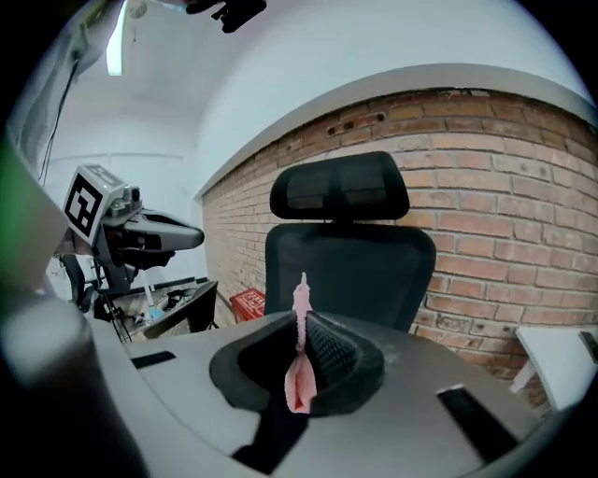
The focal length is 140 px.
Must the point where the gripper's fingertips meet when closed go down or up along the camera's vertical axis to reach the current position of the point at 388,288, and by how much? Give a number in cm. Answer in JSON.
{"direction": "down", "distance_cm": 8.4}

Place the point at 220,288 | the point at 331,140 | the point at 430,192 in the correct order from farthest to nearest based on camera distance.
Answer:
the point at 220,288, the point at 331,140, the point at 430,192

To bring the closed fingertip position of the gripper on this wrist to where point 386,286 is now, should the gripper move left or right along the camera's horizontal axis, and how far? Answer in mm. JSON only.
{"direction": "right", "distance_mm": 234}

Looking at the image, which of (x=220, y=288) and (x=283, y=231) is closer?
(x=283, y=231)

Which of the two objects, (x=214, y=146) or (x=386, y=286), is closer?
(x=386, y=286)

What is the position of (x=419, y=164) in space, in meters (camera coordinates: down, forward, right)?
(-0.219, 0.324, 0.355)

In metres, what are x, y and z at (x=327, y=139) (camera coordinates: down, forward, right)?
(-0.412, 0.519, 0.110)

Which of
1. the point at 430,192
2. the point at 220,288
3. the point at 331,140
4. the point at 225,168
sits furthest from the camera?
the point at 220,288

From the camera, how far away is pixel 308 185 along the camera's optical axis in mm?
386

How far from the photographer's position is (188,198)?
6.469 feet

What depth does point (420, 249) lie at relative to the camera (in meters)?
0.30

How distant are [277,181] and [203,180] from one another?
5.084ft

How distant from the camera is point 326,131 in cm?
51.5

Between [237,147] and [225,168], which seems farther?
[225,168]

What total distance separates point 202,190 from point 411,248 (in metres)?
2.21

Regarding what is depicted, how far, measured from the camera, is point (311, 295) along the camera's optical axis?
1.427 ft

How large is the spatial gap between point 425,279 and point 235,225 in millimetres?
1251

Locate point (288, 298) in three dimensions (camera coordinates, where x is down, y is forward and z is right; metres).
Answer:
(0.213, 0.470, -0.045)

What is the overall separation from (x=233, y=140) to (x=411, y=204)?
1.08m

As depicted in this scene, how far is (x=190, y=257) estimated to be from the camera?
2.04 m

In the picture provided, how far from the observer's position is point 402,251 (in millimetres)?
327

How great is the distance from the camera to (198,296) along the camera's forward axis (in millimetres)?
579

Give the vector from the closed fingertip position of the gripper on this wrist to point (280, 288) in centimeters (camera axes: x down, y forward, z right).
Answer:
(13.4, 38.6, -6.7)

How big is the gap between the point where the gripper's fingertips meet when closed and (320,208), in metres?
0.32

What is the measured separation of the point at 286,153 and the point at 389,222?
0.60 metres

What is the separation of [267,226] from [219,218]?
0.98 metres

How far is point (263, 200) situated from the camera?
33.26 inches
